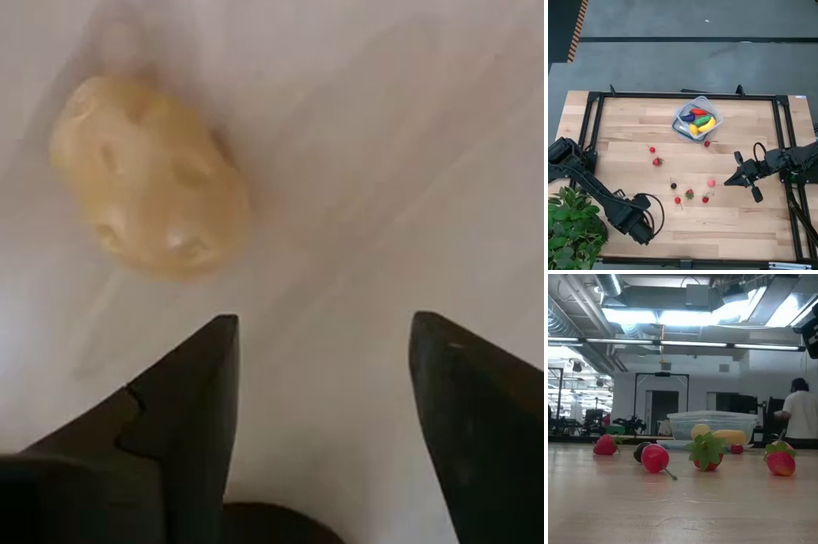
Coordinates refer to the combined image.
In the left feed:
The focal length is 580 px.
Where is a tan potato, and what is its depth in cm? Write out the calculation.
Location: (149, 178)
Opposite edges: (83, 80), (212, 268)
Apparent span = √((212 - 83)² + (268 - 80)²) = 228 px
Real span ≈ 5.8 cm
Distance from the camera = focal length × real span / apparent span = 580 × 5.8 / 228 = 14.8 cm
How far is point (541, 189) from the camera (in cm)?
15.6
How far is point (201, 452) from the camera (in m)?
0.079
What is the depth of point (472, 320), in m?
0.173
